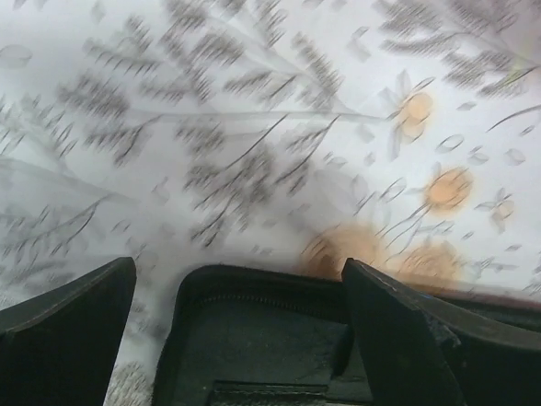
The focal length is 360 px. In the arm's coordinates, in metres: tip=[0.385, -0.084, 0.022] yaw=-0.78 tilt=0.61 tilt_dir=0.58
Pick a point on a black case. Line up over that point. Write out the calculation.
Black case: at (260, 353)
Spot straight below the gripper: (238, 265)
Gap right in the picture ≈ 0.009 m
Gap up in the picture ≈ -0.039 m
Picture right, in the arm's axes = (cos(yaw), sin(yaw)) = (cos(-0.78), sin(-0.78)) = (0.711, -0.703)
Picture up, in the arm's axes = (-sin(yaw), cos(yaw)) = (0.703, 0.711)
Move = gap right × picture right + gap up × picture up = 0.009 × (0.711, -0.703) + (-0.039) × (0.703, 0.711) = (-0.021, -0.034) m
New position = tip + move = (0.385, -0.084) + (-0.021, -0.034) = (0.364, -0.118) m
Distance to move = √((-0.021)² + (-0.034)²) = 0.040 m
Lined up already (within 0.02 m)? 0.040 ≥ 0.02, so no
